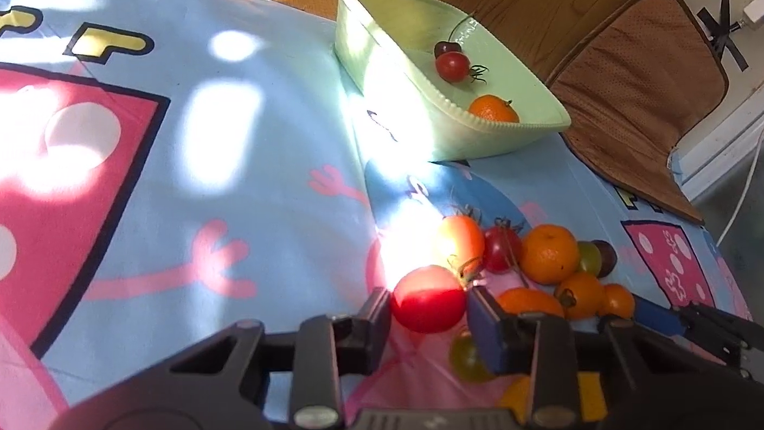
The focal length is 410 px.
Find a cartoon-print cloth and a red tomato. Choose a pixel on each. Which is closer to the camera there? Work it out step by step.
Cartoon-print cloth: at (209, 155), depth ≈ 16.8 cm
Red tomato: at (429, 299), depth ≈ 14.6 cm
Depths: 14.6 < 16.8
Answer: red tomato
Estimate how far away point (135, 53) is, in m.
0.17
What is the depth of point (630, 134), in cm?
59.2
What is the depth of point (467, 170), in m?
0.28
